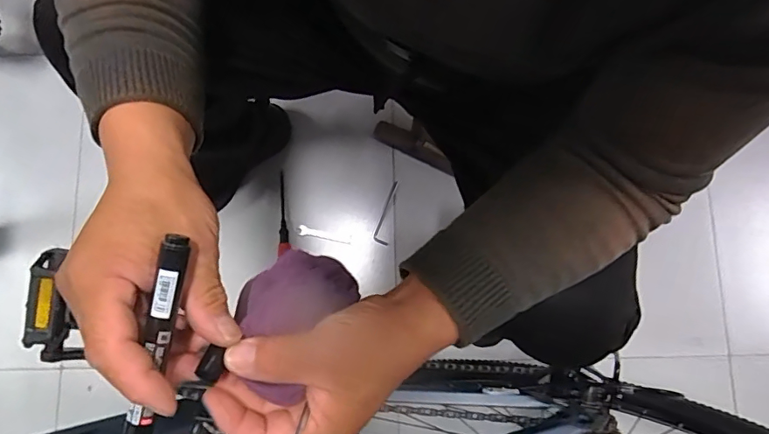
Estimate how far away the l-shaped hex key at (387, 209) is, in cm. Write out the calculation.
Opposite edges: (394, 181), (384, 245)
Real size ≈ 12.3 cm
Size in the image = √((394 − 384)² + (245 − 181)²) = 65 px
Focal length ≈ 490 px
Distance from the camera = focal length × real size ÷ size in the image = 490 × 12.3 ÷ 65 = 92.7 cm
